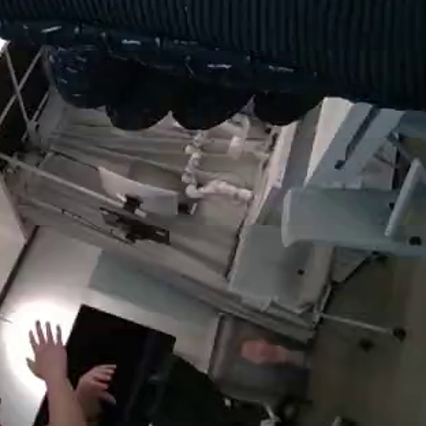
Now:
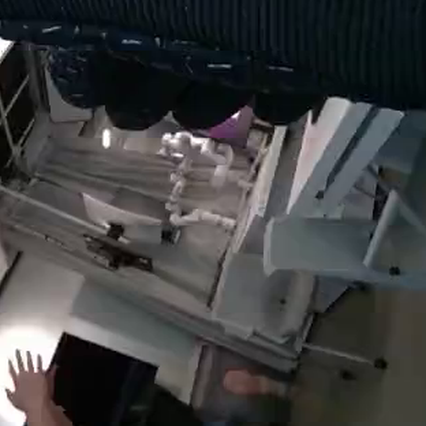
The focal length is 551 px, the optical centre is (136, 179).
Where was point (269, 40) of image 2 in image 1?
on the gripper
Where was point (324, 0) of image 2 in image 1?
on the gripper
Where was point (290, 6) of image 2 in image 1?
on the gripper
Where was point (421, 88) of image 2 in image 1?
on the gripper
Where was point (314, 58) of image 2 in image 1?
on the gripper
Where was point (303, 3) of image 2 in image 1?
on the gripper
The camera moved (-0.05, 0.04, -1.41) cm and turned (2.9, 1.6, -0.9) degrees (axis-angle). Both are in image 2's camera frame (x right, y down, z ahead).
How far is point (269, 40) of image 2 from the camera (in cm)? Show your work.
Match in image 1: it moves with the camera, so can't triangulate
Depth by eye ≈ 6.8 cm
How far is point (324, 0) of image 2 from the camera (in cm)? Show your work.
Match in image 1: it moves with the camera, so can't triangulate
Depth by eye ≈ 6.3 cm
